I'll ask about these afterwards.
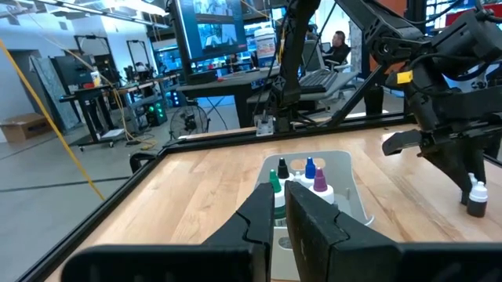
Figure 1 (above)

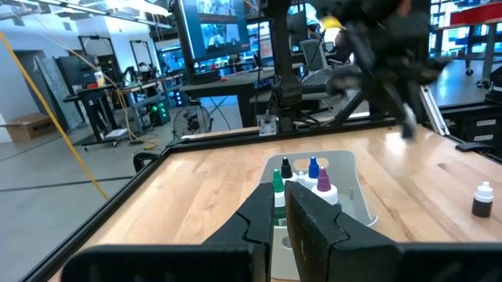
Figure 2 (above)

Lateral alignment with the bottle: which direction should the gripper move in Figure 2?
right
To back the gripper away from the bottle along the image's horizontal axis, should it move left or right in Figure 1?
left
